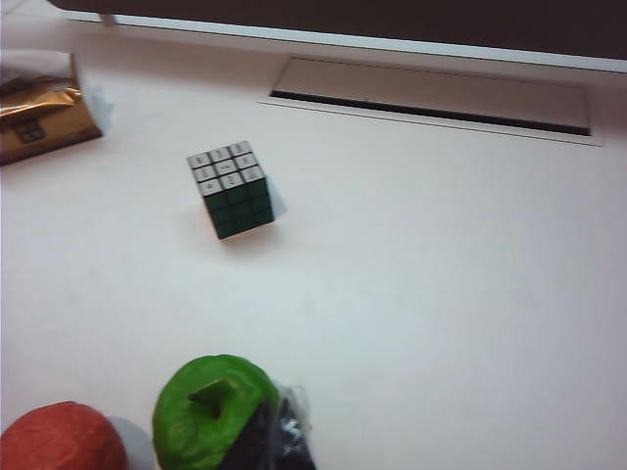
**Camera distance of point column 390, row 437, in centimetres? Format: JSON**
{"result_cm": 30.0}

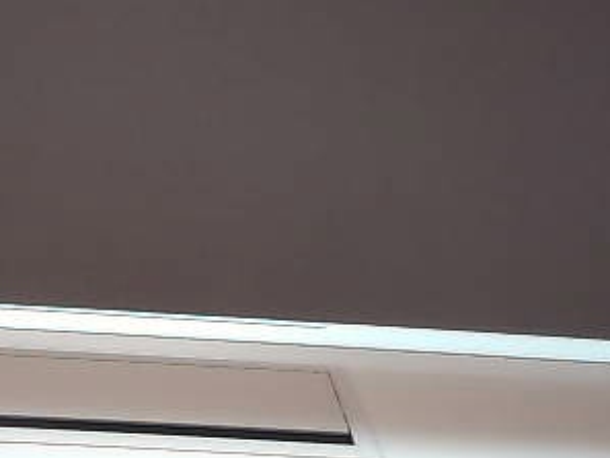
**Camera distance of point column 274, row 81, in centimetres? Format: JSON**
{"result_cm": 58.8}

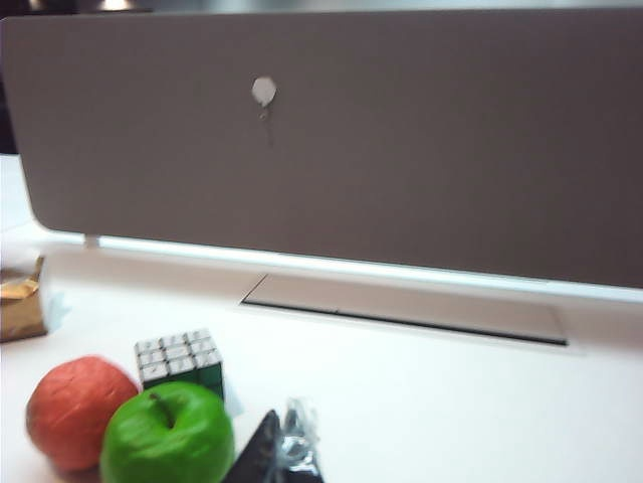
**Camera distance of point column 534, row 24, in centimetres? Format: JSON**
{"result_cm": 49.6}

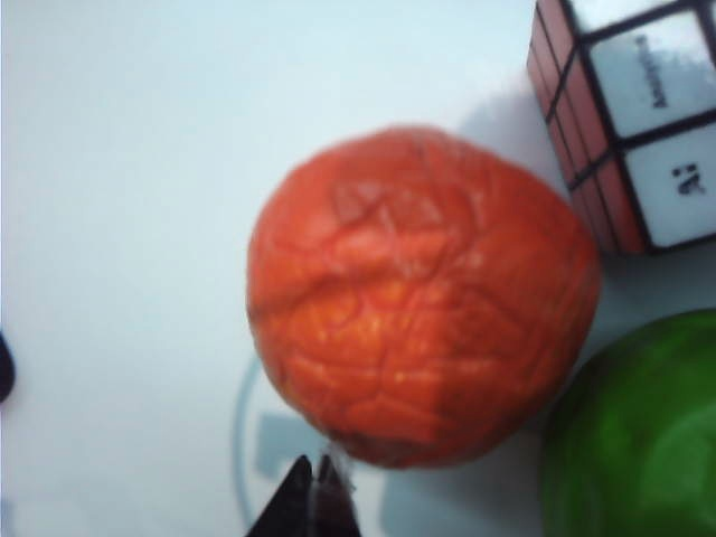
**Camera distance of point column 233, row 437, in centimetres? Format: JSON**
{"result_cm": 16.7}

